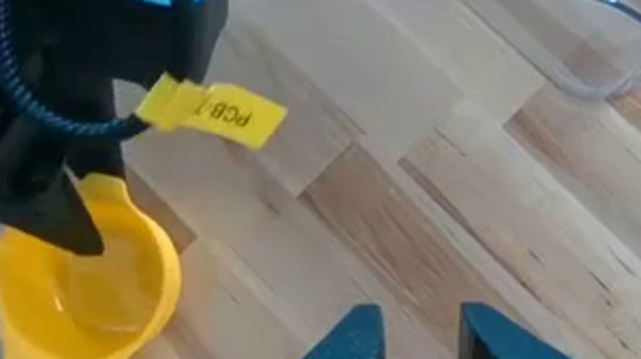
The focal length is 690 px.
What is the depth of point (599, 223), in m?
0.317
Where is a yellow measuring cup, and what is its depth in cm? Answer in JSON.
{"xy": [84, 306], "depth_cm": 31.3}
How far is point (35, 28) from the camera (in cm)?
19.3
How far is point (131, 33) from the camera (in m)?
0.192
